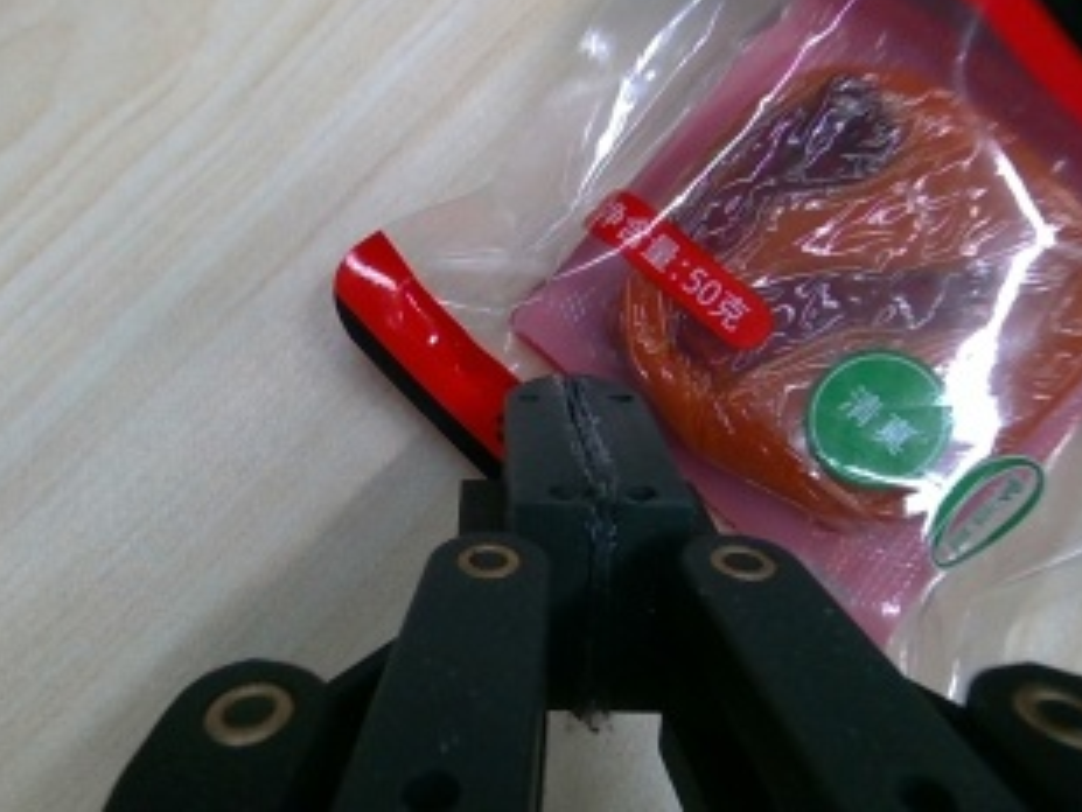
Measure the width of the orange-brown snack from the image.
approximately 6.1 centimetres
Find the depth of the orange-brown snack.
approximately 10.0 centimetres
